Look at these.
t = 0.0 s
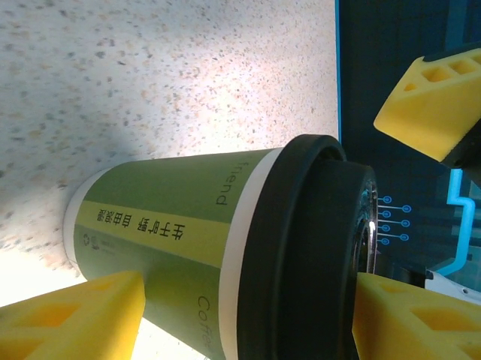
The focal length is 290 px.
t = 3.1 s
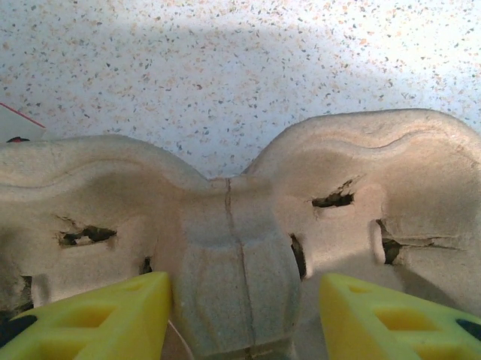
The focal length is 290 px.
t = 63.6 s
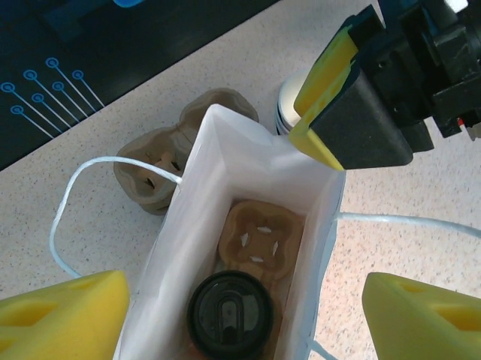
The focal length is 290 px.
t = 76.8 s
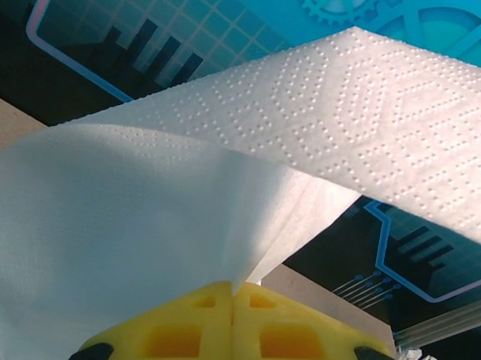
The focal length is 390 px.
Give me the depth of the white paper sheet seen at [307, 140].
7.4 cm
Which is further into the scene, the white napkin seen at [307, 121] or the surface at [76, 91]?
The surface at [76, 91]
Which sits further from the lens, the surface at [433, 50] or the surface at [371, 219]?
The surface at [371, 219]
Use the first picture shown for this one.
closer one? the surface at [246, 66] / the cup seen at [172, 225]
The cup seen at [172, 225]
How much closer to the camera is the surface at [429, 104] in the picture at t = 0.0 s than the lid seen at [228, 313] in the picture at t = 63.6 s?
16.3 cm
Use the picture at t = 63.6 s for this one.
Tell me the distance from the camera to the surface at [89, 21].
43.8 cm
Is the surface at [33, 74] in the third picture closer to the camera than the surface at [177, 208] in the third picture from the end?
No
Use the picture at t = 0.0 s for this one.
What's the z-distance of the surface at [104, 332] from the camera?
6.9 cm
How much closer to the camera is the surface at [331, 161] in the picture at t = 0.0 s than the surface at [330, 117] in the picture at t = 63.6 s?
6.4 cm
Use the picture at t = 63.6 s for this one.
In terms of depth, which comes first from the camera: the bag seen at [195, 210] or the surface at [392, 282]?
The surface at [392, 282]
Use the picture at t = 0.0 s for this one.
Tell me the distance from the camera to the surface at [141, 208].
9.9 cm
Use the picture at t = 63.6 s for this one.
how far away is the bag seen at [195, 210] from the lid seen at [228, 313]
11.5 cm
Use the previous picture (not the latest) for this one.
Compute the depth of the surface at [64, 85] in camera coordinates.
48.7 cm
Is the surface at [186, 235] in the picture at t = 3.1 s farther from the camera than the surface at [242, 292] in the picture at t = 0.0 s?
Yes
